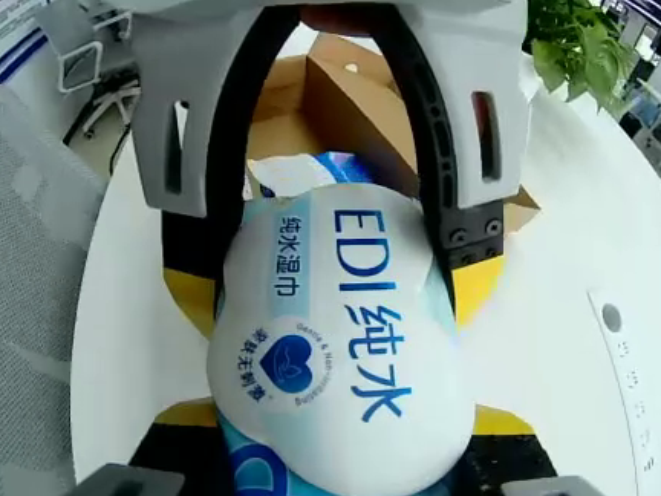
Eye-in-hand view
depth from camera for the green potted plant at [582, 37]
Give it in metres.
Answer: 0.304 m
The brown cardboard shoe box at [343, 89] closer than the point at [118, 424]? Reply YES or NO.
Answer: NO
How long would a straight line from the pack at [334, 348] to the brown cardboard shoe box at [343, 89] be in metres?
Answer: 0.301 m
Can you tell how far the point at [395, 438] is from the camera in metres?
Answer: 0.067 m
Tell me how far into the scene the point at [337, 212] sits, measured from the camera. Give it in metres.
Answer: 0.106 m
